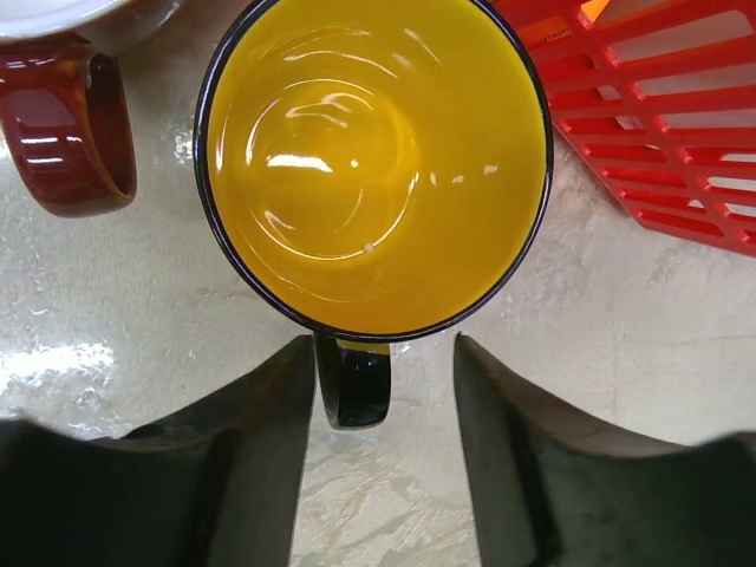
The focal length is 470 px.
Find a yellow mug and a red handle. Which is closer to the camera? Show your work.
Yellow mug: pixel (373, 144), depth ≈ 17.9 cm
Red handle: pixel (64, 118), depth ≈ 9.8 cm
Comparison: 9.8 < 17.9
Closer to the camera: red handle
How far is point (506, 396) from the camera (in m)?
0.093
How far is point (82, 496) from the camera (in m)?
0.042
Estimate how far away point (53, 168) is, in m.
0.100
